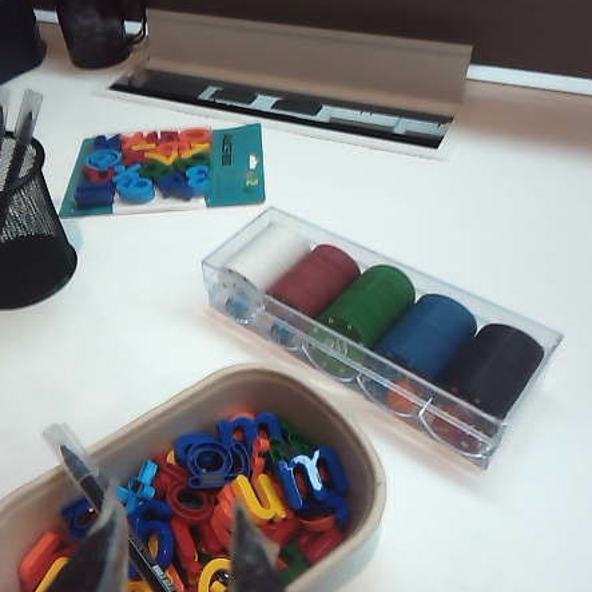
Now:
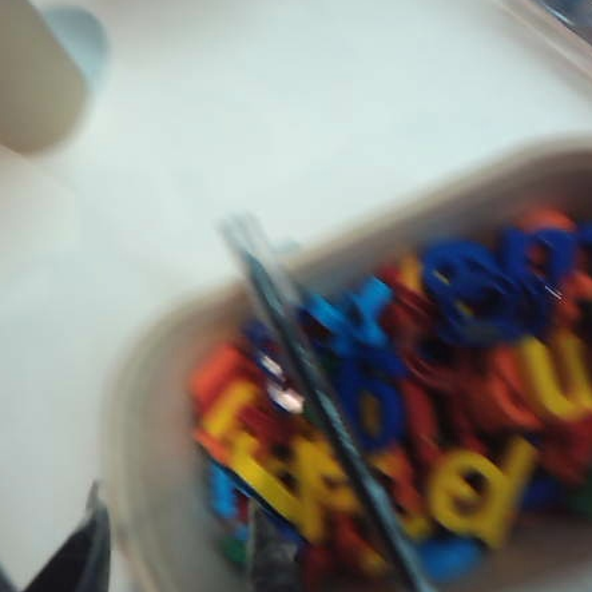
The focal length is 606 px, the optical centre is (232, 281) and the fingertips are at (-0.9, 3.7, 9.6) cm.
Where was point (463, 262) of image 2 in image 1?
[197, 442]
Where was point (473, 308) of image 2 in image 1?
[207, 466]
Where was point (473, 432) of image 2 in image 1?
[216, 546]
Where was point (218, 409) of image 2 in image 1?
[43, 582]
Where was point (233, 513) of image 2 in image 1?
out of view
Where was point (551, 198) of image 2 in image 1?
[239, 403]
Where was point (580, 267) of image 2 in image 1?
[261, 437]
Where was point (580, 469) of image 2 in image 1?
[282, 553]
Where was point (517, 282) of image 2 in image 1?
[228, 448]
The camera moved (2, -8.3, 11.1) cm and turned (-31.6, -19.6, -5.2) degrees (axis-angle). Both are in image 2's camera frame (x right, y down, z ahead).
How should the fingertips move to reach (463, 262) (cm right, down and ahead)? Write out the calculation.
In image 1: (197, 442)
Lens distortion: small
With the camera's turn undone = (197, 442) rotated by (31.6, 19.6, 5.2) degrees = (416, 102)
Disparity in y = 102 - 262 = -160 px
Pixels from centre = 102 - 281 = -179 px
Depth = (focal length · move down - pixels from centre · move ahead) / disparity = (606 · (-8.3) - (-179) · 11.1) / (-160) = (-5029.8 - (-1986.9)) / (-160) = -3042.9 / (-160) = 19.0 cm
Right of the camera = (x - centre x) · depth / focal length = (463 - 232) · 19.0 / 606 = 7.2 cm
Down from the camera = (y - centre y) · depth / focal length = (262 - 281) · 19.0 / 606 = -0.6 cm
From the fingertips = (right, down, depth) - fingertips = (7.2, -0.6, 19.0) - (-0.9, 3.7, 9.6) = (8.1, -4.3, 9.4) cm
Would the fingertips close on that exact spot? no
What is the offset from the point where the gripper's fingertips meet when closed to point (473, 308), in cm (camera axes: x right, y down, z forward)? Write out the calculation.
In image 1: (207, 466)
Lens distortion: small
With the camera's turn undone = (207, 466) rotated by (31.6, 19.6, 5.2) degrees = (423, 127)
Disparity in y = 127 - 308 = -181 px
Pixels from centre = 127 - 281 = -154 px
Depth = (focal length · move down - pixels from centre · move ahead) / disparity = (606 · (-8.3) - (-154) · 11.1) / (-181) = (-5029.8 - (-1709.4)) / (-181) = -3320.4 / (-181) = 18.3 cm
Right of the camera = (x - centre x) · depth / focal length = (473 - 232) · 18.3 / 606 = 7.3 cm
Down from the camera = (y - centre y) · depth / focal length = (308 - 281) · 18.3 / 606 = 0.8 cm
From the fingertips = (right, down, depth) - fingertips = (7.3, 0.8, 18.3) - (-0.9, 3.7, 9.6) = (8.2, -2.9, 8.7) cm
Would the fingertips close on that exact spot? no
